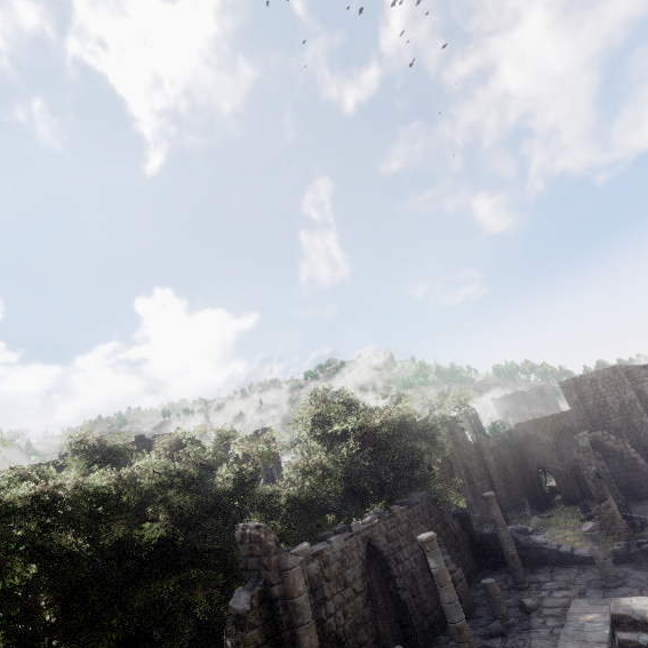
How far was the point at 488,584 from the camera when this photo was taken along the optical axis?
13.5 m

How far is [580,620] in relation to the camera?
11749 mm

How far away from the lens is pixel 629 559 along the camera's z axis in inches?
620

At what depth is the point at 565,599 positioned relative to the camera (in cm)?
1404

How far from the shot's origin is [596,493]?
29.2 meters

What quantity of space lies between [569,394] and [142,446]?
4612 cm

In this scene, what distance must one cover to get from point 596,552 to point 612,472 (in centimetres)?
2442

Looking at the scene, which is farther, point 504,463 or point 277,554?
point 504,463

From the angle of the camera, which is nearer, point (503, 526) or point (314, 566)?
point (314, 566)

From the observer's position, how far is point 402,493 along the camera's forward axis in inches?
769

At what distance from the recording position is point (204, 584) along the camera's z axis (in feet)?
37.2

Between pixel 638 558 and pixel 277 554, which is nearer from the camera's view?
pixel 277 554

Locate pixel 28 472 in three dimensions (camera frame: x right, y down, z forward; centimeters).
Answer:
(-1043, 531, 1244)

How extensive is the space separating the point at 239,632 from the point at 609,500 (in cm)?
2628

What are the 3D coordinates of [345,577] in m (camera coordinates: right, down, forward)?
(0.71, 8.48, 11.71)

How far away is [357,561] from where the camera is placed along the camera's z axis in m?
12.4

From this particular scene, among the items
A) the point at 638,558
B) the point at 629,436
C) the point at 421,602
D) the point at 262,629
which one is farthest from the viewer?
the point at 629,436

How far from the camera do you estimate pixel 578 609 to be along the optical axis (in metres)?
12.4

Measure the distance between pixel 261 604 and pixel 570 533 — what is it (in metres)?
28.0

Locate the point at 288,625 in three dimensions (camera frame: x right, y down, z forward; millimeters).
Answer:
(-936, 7990, 9197)

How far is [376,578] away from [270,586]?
18.2 feet

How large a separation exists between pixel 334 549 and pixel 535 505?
1664 inches

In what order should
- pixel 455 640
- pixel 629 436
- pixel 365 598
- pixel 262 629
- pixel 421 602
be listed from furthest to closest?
1. pixel 629 436
2. pixel 421 602
3. pixel 365 598
4. pixel 455 640
5. pixel 262 629
